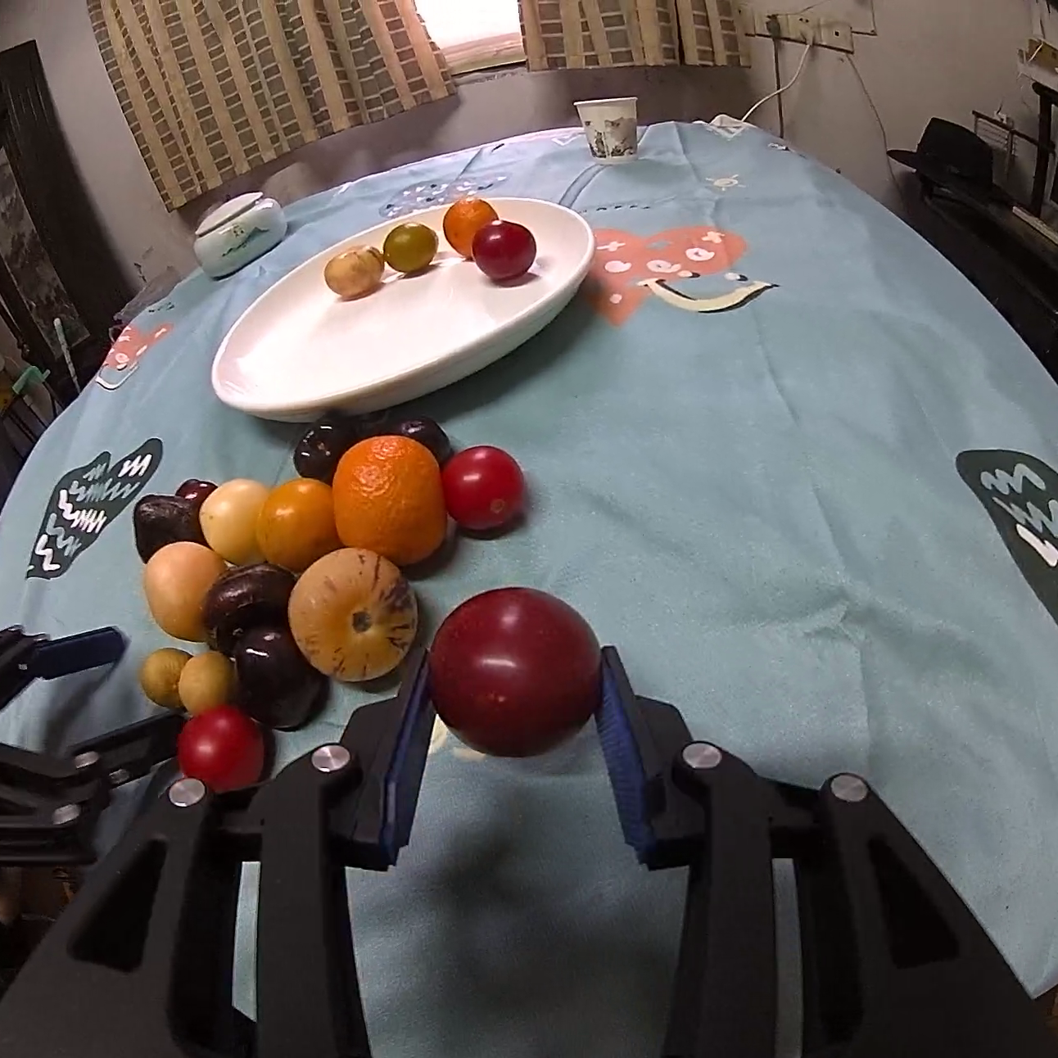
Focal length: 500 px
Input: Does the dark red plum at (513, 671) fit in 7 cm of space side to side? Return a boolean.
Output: true
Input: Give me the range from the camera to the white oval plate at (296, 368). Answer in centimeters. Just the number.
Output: 28.8
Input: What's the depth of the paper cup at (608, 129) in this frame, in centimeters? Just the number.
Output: 41.4
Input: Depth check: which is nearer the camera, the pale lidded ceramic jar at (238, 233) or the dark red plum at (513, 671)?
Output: dark red plum
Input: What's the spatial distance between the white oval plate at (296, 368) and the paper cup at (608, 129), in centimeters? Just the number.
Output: 43.6
